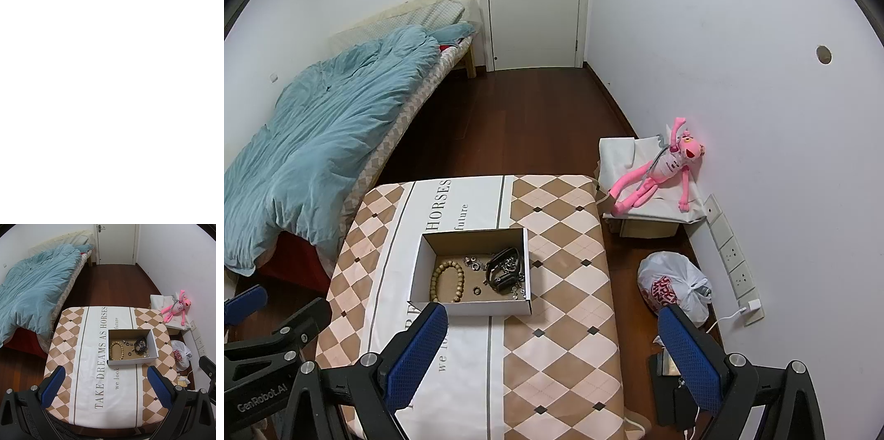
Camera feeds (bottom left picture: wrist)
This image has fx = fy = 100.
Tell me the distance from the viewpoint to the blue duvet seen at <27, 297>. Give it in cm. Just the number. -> 39.6
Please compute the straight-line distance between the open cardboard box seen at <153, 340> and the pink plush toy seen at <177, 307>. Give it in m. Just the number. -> 0.705
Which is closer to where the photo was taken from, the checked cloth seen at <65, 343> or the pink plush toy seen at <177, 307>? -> checked cloth
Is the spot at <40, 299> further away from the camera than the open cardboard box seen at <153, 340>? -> Yep
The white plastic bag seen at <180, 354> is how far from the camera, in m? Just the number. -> 0.650
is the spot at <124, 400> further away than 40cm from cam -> Nope
